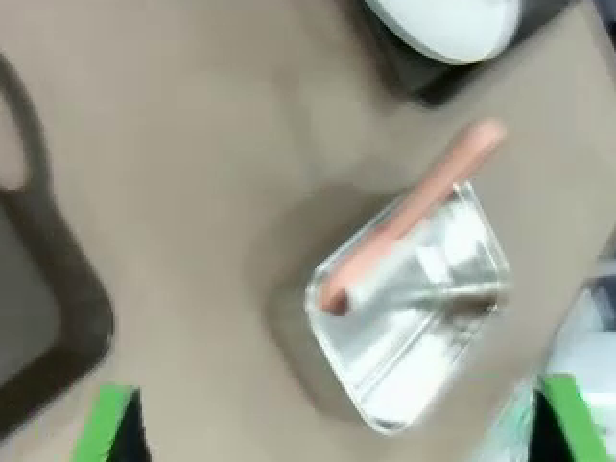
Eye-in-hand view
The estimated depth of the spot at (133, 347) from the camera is 16 in.
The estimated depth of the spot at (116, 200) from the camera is 16 in.
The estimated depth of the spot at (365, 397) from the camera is 20 in.
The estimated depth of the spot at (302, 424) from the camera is 18 in.
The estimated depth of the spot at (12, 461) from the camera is 13 in.
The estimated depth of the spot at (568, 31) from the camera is 32 in.
